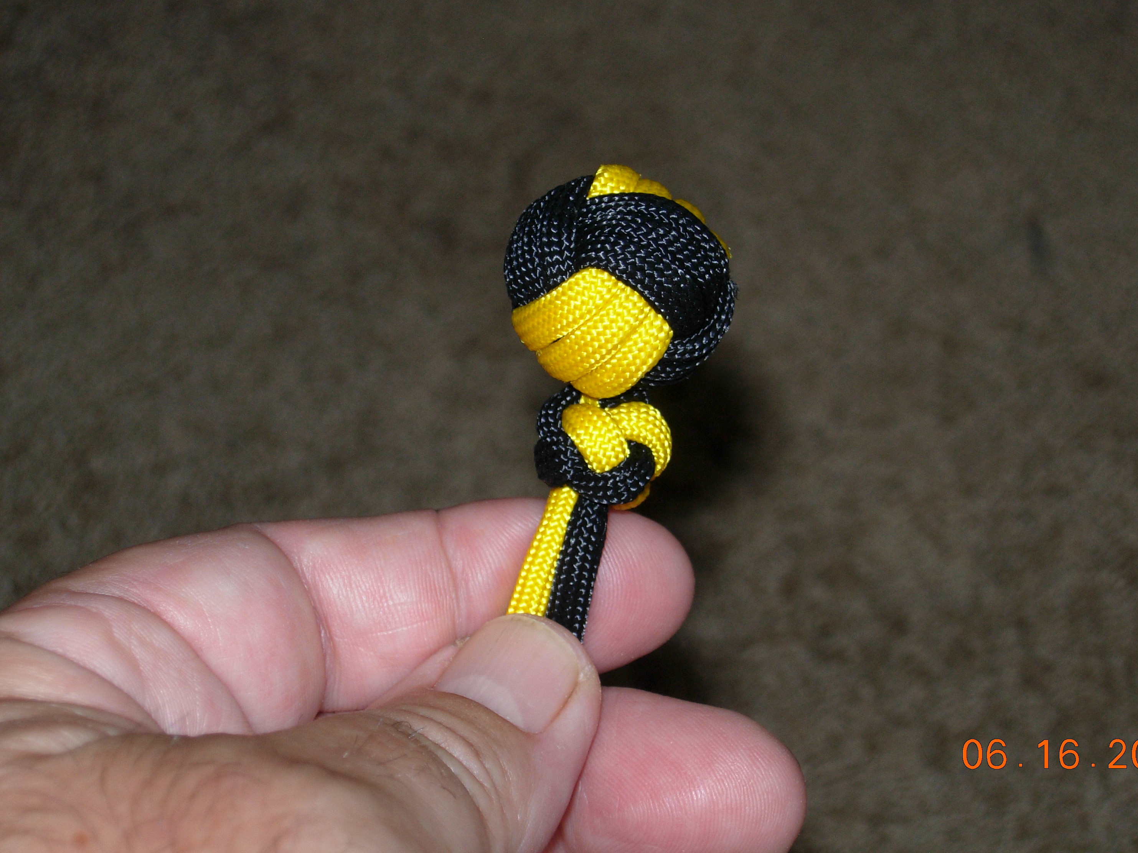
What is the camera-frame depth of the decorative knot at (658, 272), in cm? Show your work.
Edges: (533, 202), (714, 351)
Actual size across the line of sight ≈ 2.6 cm
Size in pixels = √((714 - 533)² + (351 - 202)²) = 234 px
Focal length ≈ 3220 px
Depth = focal length × actual size / size in pixels = 3220 × 2.6 / 234 = 35.8 cm
